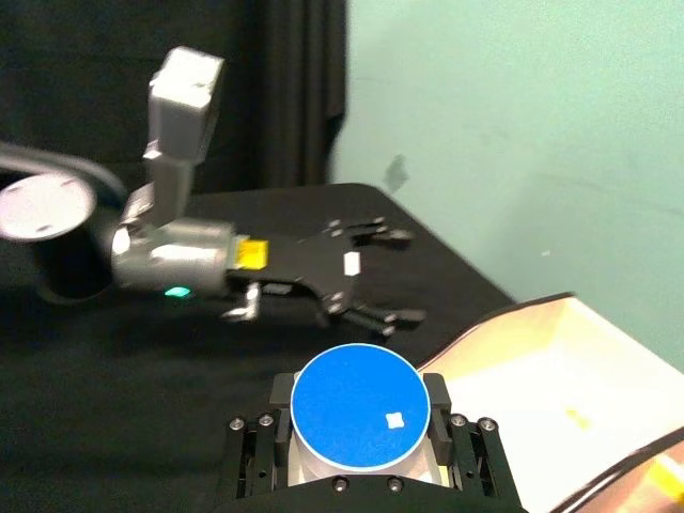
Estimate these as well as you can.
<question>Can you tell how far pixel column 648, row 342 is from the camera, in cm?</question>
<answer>40.3</answer>
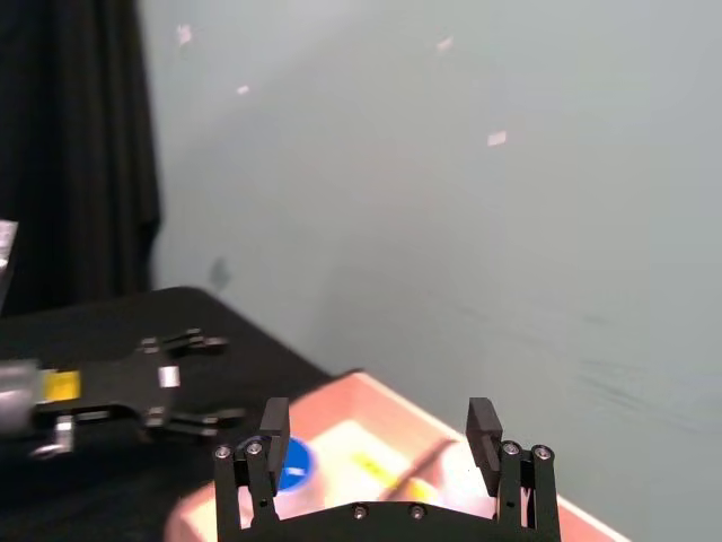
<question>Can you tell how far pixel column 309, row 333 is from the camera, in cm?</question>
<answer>68.3</answer>
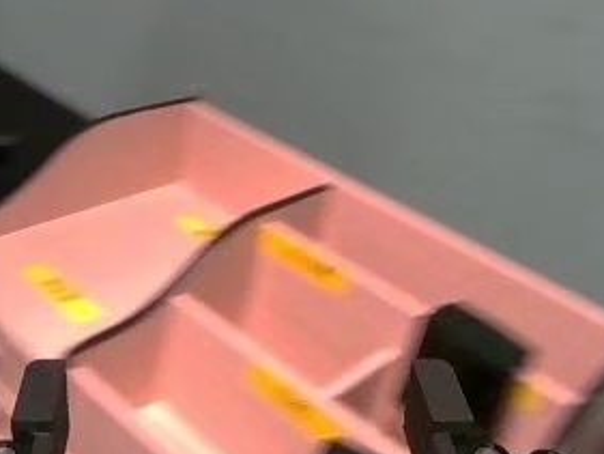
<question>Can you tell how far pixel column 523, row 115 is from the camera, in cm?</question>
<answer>53.3</answer>
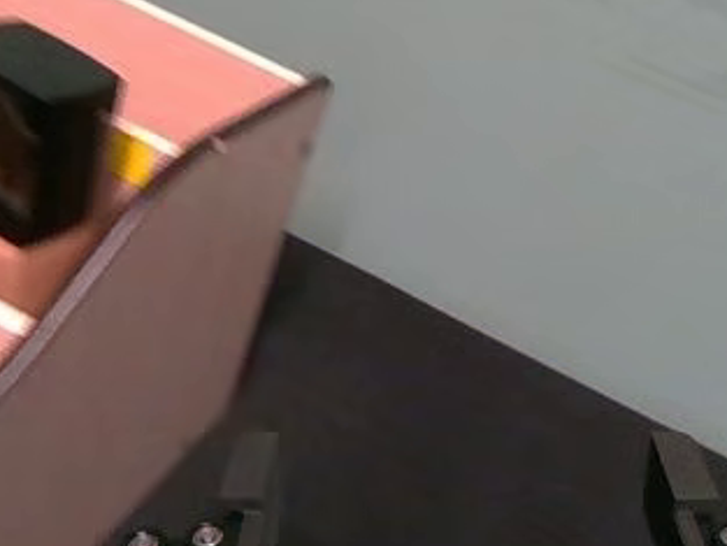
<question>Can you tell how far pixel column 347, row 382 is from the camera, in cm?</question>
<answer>38.0</answer>
